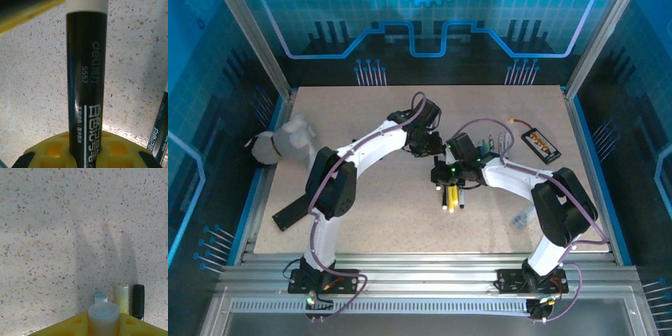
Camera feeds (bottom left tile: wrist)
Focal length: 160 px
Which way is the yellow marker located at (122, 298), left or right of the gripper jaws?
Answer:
right
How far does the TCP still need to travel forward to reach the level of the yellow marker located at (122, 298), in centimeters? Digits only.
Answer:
8.5
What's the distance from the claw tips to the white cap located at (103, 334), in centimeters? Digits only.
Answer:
1.0
